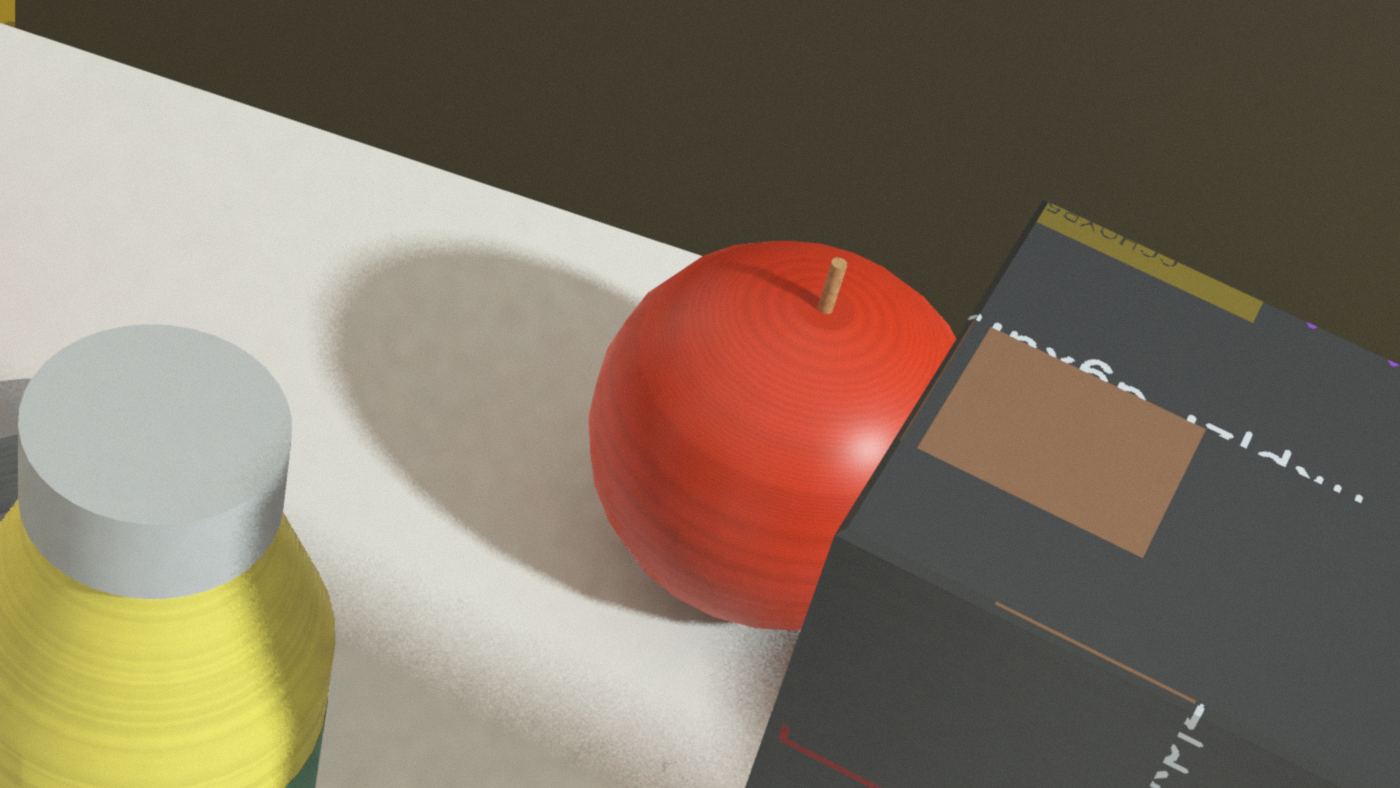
[request] is the spot at (256, 607) more distant from the lens than the spot at (635, 483)
[reply] nope
[request] is the spot at (1180, 641) more distant from the lens than the spot at (49, 650)
[reply] nope
[request] Along the viewing direction, how far away is the spot at (56, 523)?
[reply] about 11.3 inches
[request] Range to the spot at (228, 635)?
[reply] about 11.8 inches
